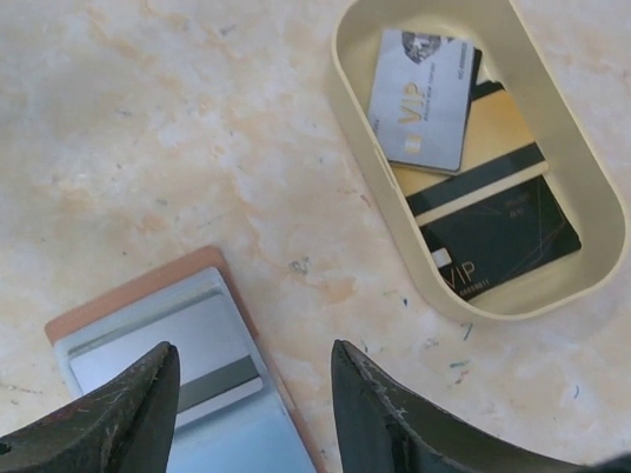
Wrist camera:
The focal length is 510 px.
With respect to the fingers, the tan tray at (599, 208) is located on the right.
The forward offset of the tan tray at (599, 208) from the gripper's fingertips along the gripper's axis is 115 millimetres.
